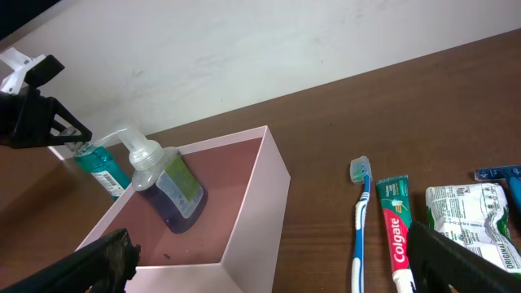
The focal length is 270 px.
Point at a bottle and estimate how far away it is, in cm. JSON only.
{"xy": [93, 157], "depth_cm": 41.8}
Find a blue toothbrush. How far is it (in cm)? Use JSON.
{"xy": [361, 173], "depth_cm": 32.0}
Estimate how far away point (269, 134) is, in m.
0.340
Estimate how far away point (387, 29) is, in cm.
51.4
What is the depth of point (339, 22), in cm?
52.2
